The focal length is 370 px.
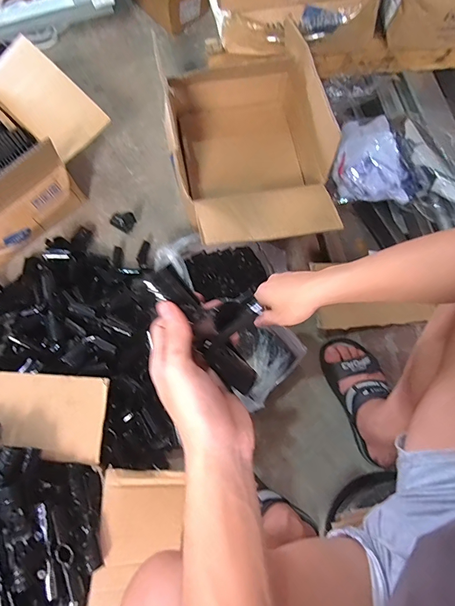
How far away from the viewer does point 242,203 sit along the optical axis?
724mm

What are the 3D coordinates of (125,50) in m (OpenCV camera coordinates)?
(-0.279, -0.689, 1.010)

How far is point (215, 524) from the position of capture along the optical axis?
0.861 feet

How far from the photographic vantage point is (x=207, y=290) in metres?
0.80

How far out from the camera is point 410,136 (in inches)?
30.77

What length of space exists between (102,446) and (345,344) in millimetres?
502

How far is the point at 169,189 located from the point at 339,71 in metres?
0.48

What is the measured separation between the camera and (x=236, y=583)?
9.97 inches

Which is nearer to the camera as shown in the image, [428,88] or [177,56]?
[428,88]

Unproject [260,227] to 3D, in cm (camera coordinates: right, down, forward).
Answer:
(6.0, -13.9, 68.3)

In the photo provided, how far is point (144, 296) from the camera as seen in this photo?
0.84 meters

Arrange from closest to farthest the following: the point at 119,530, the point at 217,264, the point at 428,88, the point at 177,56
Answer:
1. the point at 119,530
2. the point at 217,264
3. the point at 428,88
4. the point at 177,56

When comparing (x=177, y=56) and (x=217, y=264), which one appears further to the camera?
(x=177, y=56)

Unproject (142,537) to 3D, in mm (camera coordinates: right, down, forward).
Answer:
(-135, 374, 591)

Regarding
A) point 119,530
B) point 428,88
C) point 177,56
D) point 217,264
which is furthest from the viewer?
point 177,56

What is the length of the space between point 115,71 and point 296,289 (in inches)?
34.51

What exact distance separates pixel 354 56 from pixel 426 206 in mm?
375

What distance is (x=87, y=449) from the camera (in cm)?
60.1

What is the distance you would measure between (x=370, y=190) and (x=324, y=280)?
428 millimetres

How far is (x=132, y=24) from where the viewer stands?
1.03 m

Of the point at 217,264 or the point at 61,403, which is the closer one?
the point at 61,403

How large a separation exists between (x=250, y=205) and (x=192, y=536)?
0.58 m

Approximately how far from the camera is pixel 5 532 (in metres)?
0.49
